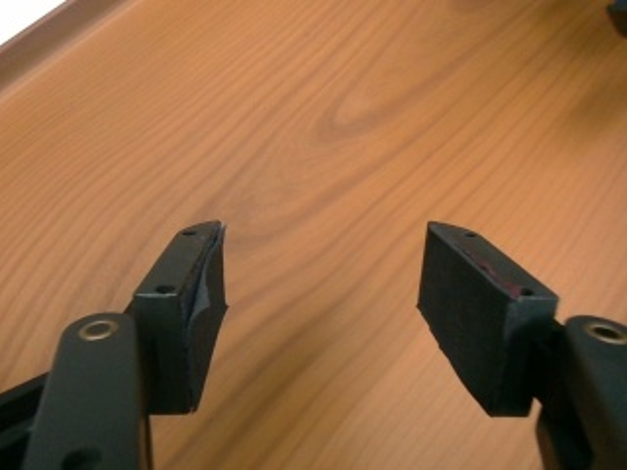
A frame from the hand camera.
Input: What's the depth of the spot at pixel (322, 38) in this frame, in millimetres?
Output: around 195 millimetres
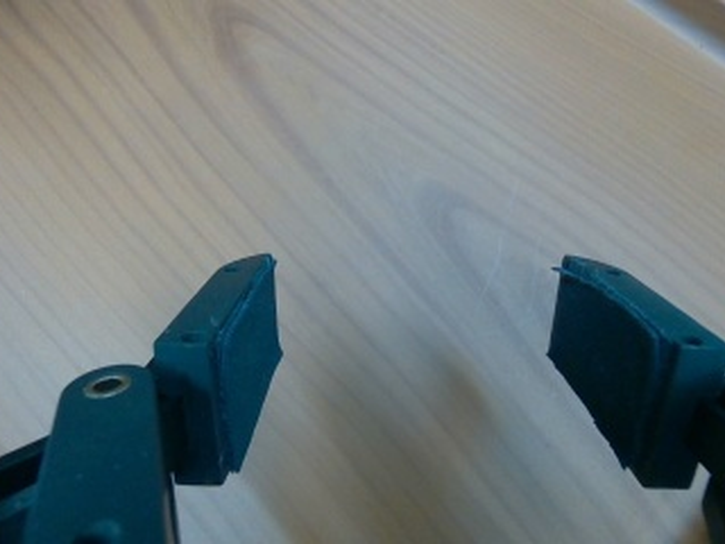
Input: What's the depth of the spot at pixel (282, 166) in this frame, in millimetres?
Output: around 148 millimetres
